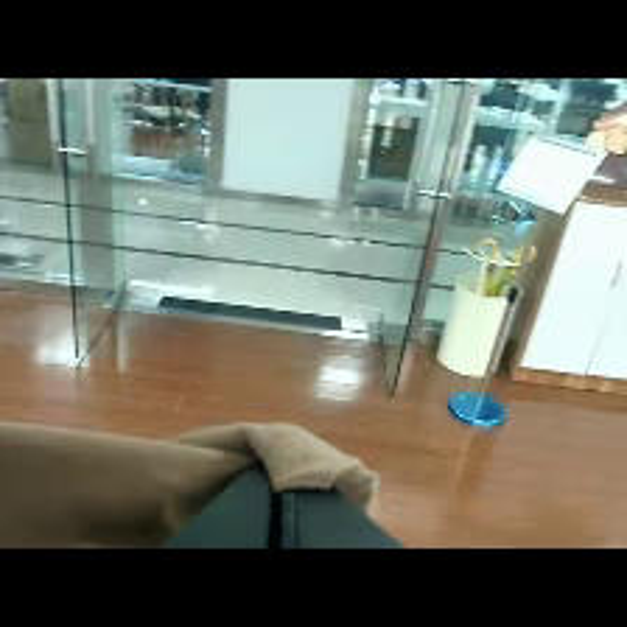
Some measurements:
The spot at 566,362 lies at roughly 134 cm from the camera.
Seen from the camera, the spot at 418,216 lies at a depth of 136 cm.
From the camera, the spot at 219,289 is more distant than the spot at 558,289 by 24 cm.
Seen from the camera, the spot at 244,177 lies at a depth of 137 cm.
The distance between the lens and the spot at 471,228 is 133 cm.
